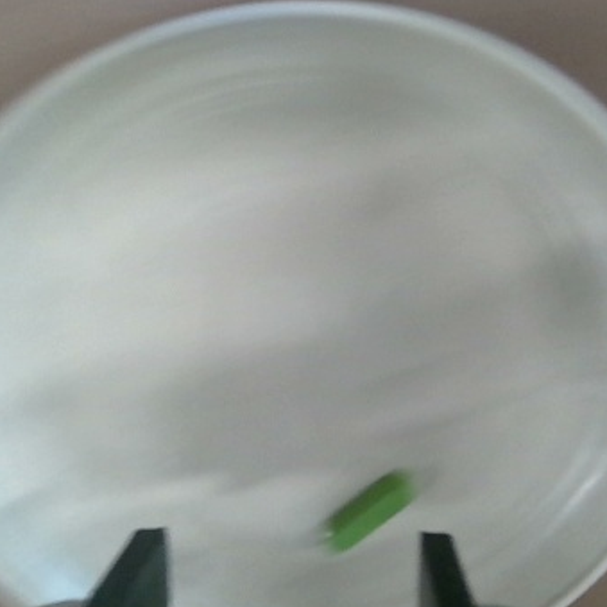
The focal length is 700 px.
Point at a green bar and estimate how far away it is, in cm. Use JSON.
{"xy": [371, 511], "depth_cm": 20.6}
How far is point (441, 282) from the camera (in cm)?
18.3
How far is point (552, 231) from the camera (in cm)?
17.6
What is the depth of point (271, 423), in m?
0.197
